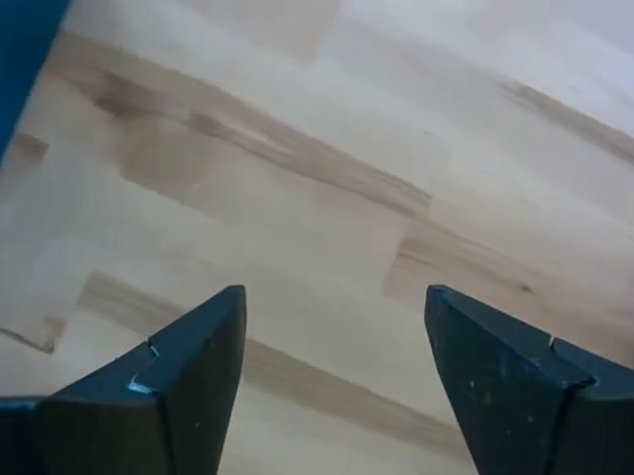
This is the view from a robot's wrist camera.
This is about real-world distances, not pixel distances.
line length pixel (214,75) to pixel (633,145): 22.3 centimeters.
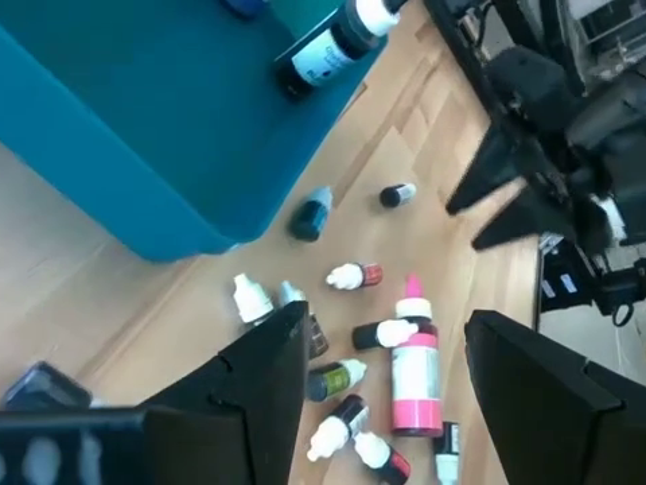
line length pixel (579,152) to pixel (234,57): 25.0 centimeters.
